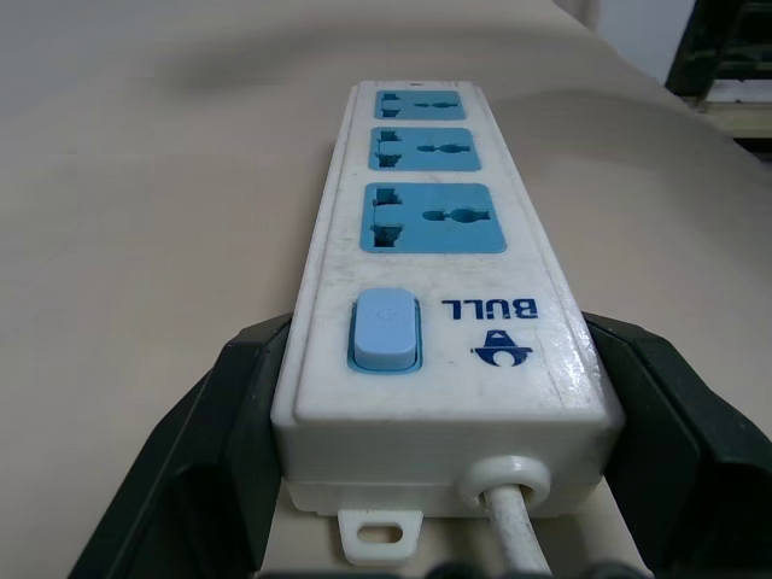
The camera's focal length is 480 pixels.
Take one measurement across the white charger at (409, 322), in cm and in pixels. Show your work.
True size ≈ 5.6 cm
Edge pixels: (298, 297), (601, 367)
Apparent size = √((601 − 298)² + (367 − 297)²) = 311 px
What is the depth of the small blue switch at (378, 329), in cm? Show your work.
True size ≈ 1.1 cm
Edge pixels: (354, 329), (417, 329)
Apparent size = 417 − 354 = 63 px
Depth = focal length × true size / apparent size = 480 × 1.1 / 63 = 8.4 cm
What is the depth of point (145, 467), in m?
0.062
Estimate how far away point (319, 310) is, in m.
0.089
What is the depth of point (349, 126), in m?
0.164
